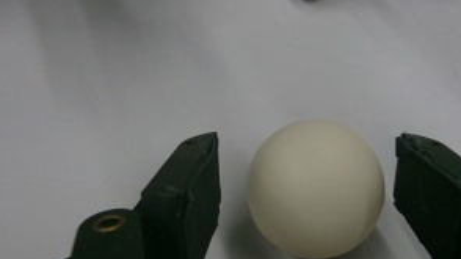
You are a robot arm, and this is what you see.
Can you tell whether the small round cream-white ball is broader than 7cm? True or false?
false
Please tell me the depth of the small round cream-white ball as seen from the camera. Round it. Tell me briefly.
Approximately 8cm.
